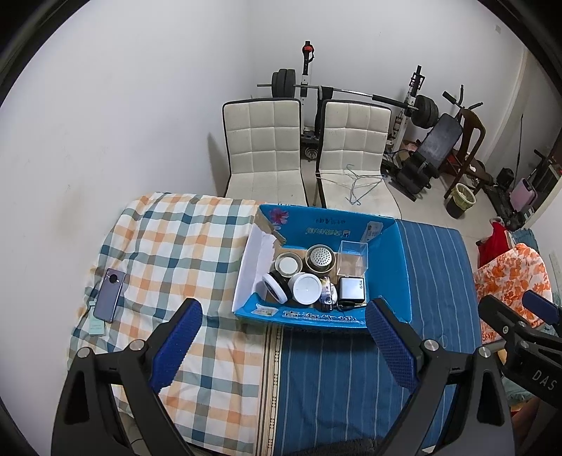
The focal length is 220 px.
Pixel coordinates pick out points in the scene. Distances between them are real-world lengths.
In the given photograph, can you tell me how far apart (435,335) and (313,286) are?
0.36m

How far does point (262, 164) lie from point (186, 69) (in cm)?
67.4

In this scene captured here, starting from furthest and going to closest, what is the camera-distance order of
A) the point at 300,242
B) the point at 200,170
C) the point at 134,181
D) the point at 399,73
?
1. the point at 399,73
2. the point at 200,170
3. the point at 134,181
4. the point at 300,242

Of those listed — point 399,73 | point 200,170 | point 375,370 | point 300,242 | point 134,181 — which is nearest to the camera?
point 375,370

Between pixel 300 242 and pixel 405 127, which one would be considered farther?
pixel 405 127

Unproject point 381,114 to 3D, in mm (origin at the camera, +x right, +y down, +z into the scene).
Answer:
(530, -665, 922)

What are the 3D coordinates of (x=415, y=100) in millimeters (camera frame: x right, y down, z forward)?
(1200, -1245, 1362)

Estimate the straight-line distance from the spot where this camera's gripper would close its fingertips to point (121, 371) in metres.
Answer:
0.10

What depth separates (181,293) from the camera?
47.8cm

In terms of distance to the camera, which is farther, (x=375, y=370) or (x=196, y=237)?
(x=196, y=237)

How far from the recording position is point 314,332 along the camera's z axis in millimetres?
433

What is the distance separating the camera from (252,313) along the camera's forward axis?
14.62 inches

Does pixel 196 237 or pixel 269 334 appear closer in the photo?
pixel 269 334

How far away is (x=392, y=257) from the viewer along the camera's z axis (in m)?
0.44

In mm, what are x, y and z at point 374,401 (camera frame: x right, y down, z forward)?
(202, 354, 337)

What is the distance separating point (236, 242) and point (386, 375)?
0.50m

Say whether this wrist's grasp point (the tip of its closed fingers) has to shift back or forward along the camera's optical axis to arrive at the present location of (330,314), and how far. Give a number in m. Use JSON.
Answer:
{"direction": "forward", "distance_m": 0.298}

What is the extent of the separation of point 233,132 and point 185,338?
3.645 ft

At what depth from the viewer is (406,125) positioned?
5.298ft

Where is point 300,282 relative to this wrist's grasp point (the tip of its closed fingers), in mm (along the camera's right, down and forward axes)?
(37, 56, 309)

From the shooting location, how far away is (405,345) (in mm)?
69

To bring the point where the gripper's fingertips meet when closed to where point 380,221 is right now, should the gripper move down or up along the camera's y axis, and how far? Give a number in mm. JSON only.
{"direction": "up", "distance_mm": 75}

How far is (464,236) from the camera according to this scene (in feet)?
4.76

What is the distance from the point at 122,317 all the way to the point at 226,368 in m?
0.32

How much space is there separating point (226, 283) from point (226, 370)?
20.7 cm

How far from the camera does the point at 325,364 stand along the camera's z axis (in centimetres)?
39.3

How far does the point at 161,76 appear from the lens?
547 mm
